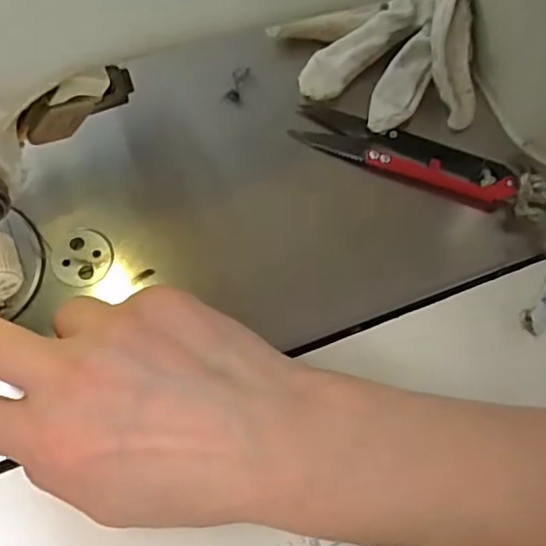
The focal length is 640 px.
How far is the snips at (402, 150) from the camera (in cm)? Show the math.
Edges: (297, 112), (518, 187)
Physical size ~ 11.1 cm
Size in the image = sqrt((518 - 297)**2 + (187 - 112)**2) = 233 px
Depth = focal length * physical size / size in the image = 640 * 11.1 / 233 = 30.5 cm
